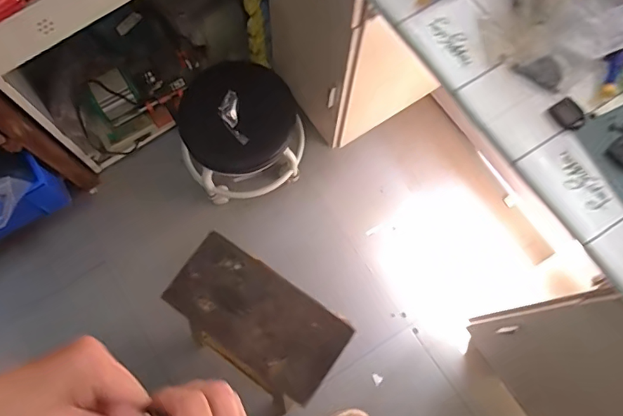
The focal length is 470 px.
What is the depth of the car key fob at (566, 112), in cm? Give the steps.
Edge pixels: (557, 101), (579, 129)
Real size ≈ 4.2 cm
Size in the image = √((579 - 557)² + (129 - 101)²) = 36 px
Depth = focal length · real size / size in the image = 470 · 4.2 / 36 = 54.8 cm
